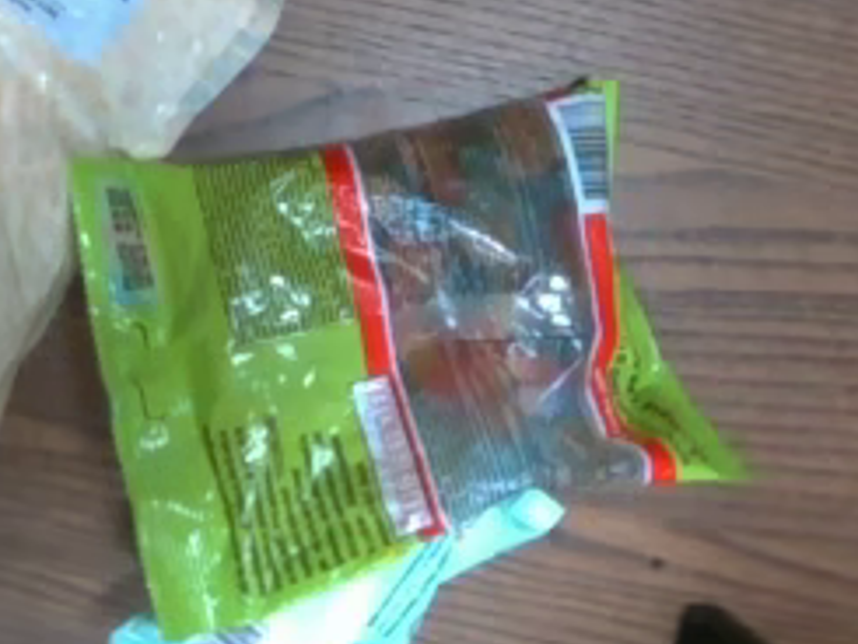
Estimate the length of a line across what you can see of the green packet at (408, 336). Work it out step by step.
Physical size ≈ 16.4 cm
Edge pixels: (113, 406), (628, 285)
Apparent size = √((628 - 113)² + (406 - 285)²) = 529 px
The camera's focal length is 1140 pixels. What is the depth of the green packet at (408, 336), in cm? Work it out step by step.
Distance from the camera = focal length · physical size / apparent size = 1140 · 16.4 / 529 = 35.3 cm
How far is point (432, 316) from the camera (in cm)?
34.5
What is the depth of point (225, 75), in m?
0.34
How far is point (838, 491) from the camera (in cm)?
39.1
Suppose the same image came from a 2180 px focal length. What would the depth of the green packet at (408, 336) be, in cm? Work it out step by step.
Distance from the camera = focal length · physical size / apparent size = 2180 · 16.4 / 529 = 67.6 cm
